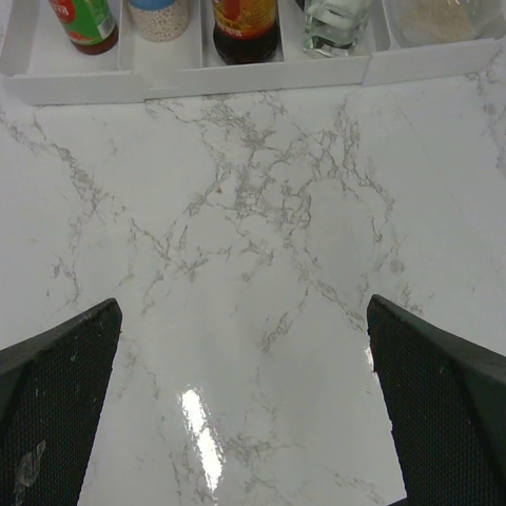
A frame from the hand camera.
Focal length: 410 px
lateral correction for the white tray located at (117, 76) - 4.7 inches left
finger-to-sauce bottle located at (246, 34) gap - 12.7 inches
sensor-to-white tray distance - 15.3 inches
